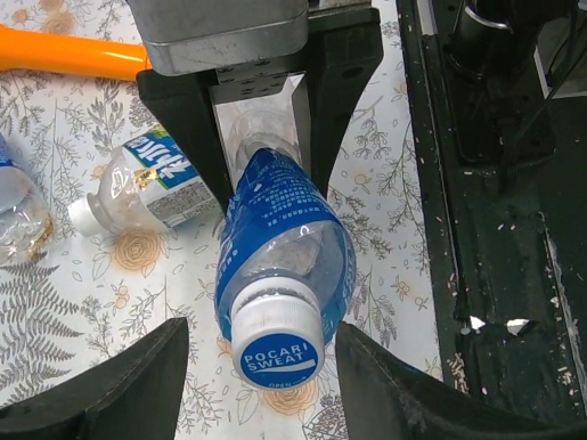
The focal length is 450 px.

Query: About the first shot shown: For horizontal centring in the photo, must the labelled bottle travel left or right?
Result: right
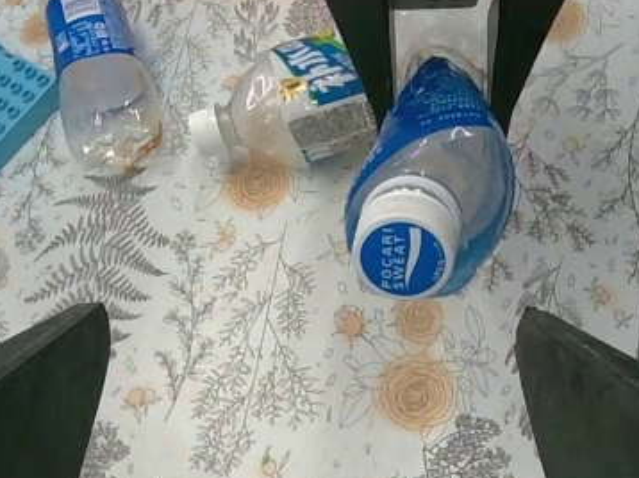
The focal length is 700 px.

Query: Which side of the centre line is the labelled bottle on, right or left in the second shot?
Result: left
